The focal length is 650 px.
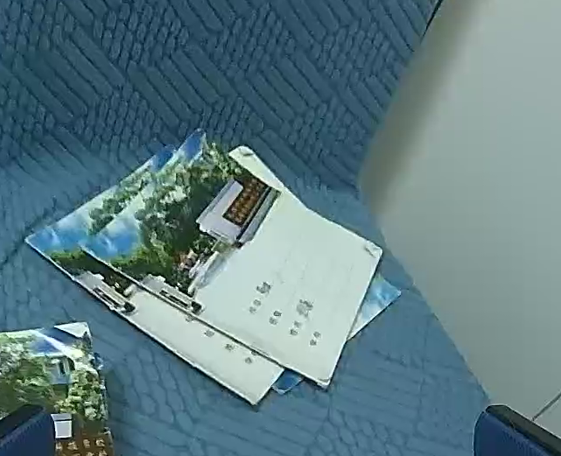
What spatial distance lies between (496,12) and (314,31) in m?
0.192

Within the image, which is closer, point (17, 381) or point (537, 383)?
point (17, 381)

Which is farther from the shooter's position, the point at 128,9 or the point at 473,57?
the point at 473,57

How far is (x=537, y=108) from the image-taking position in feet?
1.822

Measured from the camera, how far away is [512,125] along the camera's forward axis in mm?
580

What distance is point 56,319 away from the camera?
400mm

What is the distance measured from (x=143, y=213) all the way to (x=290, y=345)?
151mm

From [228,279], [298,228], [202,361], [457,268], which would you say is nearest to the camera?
[202,361]

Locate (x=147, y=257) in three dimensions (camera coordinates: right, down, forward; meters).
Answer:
(-0.094, 0.021, 0.465)

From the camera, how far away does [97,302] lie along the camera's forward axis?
1.394 ft

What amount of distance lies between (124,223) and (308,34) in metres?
0.208

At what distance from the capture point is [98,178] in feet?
1.685

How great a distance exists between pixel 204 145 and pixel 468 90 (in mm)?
262

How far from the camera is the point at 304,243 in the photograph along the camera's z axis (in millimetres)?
539

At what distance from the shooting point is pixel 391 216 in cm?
71.9

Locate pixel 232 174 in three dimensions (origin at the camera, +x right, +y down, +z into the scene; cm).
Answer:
(-4.0, -4.5, 56.0)

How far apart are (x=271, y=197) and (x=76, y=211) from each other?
0.167 metres

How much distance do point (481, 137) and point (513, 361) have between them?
212 mm

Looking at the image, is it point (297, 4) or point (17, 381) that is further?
point (297, 4)

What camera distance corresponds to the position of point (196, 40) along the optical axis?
492 millimetres

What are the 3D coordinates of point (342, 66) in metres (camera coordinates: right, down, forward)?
(0.052, -0.136, 0.548)

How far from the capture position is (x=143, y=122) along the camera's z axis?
525 mm

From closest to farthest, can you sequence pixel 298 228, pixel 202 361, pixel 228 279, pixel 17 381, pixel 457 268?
pixel 17 381 → pixel 202 361 → pixel 228 279 → pixel 298 228 → pixel 457 268
